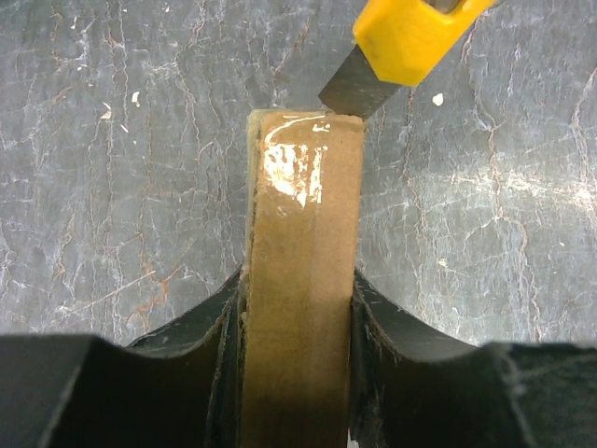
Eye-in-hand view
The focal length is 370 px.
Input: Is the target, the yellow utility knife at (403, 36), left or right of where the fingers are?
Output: Right
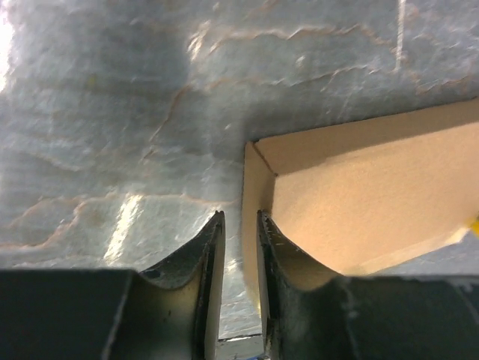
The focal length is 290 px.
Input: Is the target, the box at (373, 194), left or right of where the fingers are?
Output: Right
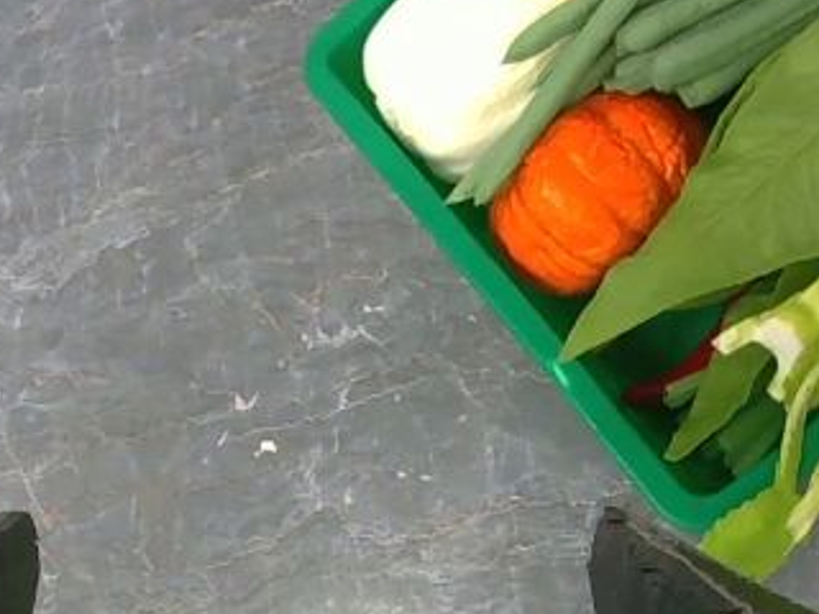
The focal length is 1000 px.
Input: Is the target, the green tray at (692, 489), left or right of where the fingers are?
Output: Right
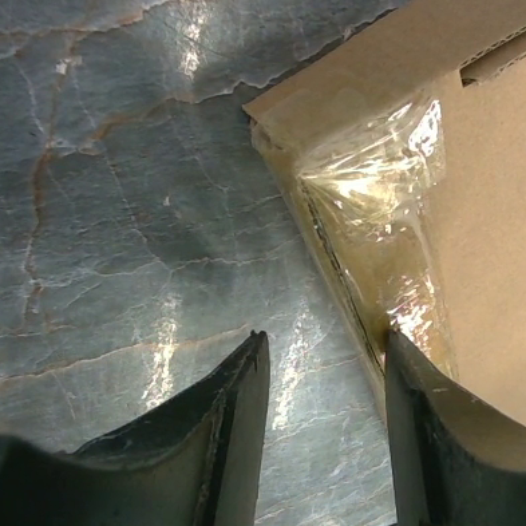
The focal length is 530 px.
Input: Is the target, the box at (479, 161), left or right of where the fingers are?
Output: Right
